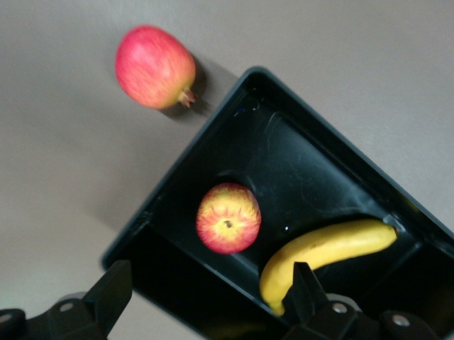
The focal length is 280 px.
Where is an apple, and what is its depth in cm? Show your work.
Location: (229, 216)
Edge pixels: (228, 183), (228, 253)
Apparent span = 253 − 183 = 70 px
Real span ≈ 7.7 cm
Depth = focal length × real span ÷ apparent span = 280 × 7.7 ÷ 70 = 30.8 cm
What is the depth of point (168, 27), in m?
0.301
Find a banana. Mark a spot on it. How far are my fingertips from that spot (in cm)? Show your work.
Where the fingertips would meet: pixel (212, 276), depth ≈ 16.4 cm
Banana: pixel (333, 244), depth ≈ 31.8 cm
Ahead = object depth − fingertip depth = 31.8 − 16.4 = 15.4 cm
Right of the fingertips ≈ 13.2 cm
Down from the fingertips ≈ 2.0 cm
Distance = √(ahead² + right² + down²) = √(15.4² + 13.2² + 2.0²) = 20.4 cm
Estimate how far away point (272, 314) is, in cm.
39.0
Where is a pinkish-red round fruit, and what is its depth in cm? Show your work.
Location: (154, 67)
Edge pixels: (155, 26), (155, 108)
Apparent span = 108 − 26 = 82 px
Real span ≈ 7.3 cm
Depth = focal length × real span ÷ apparent span = 280 × 7.3 ÷ 82 = 24.9 cm
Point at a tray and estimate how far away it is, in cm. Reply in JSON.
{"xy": [264, 142], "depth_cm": 32.8}
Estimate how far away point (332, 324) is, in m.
0.095
